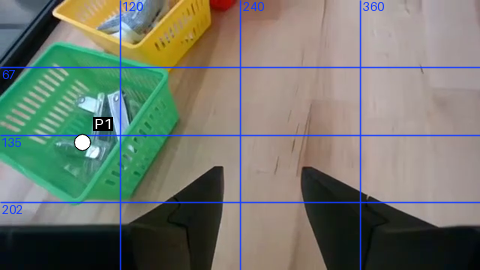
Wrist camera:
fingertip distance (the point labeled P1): 18.8 centimetres
